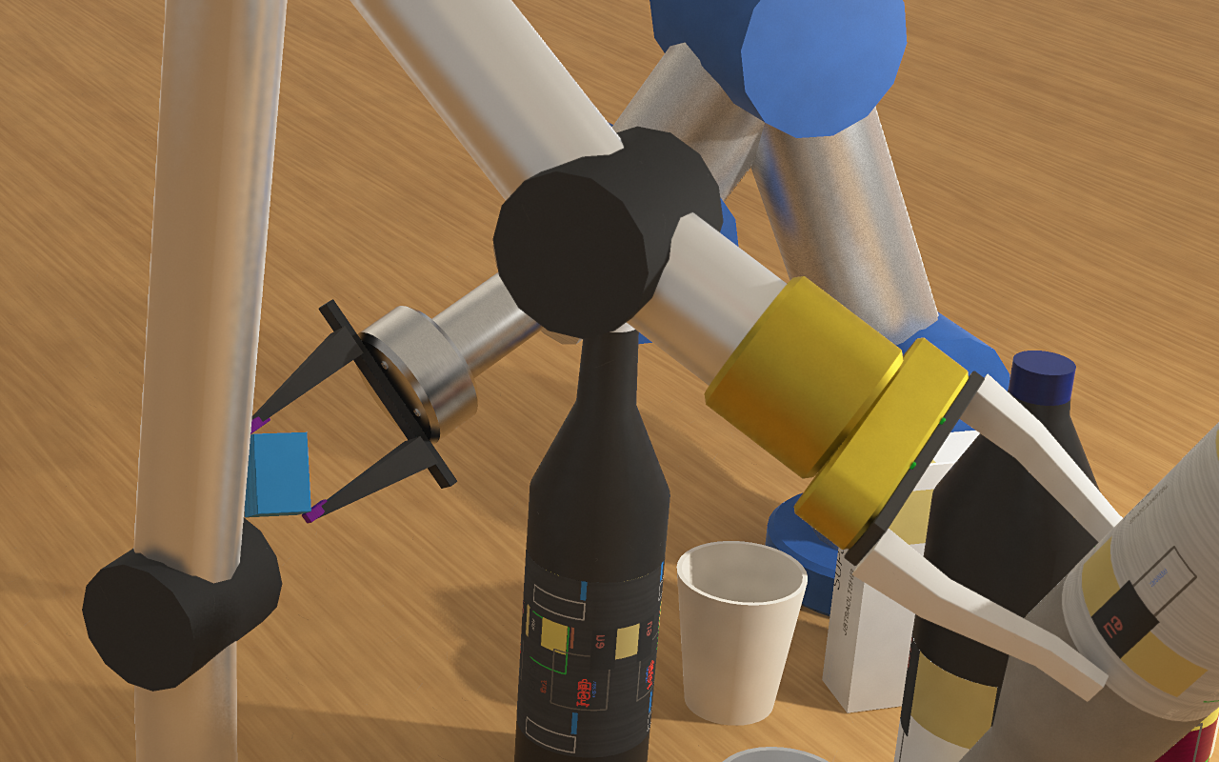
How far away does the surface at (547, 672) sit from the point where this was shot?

about 114.5 cm

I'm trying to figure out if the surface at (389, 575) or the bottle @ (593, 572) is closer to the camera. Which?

the bottle @ (593, 572)

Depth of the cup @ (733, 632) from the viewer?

about 123.4 cm

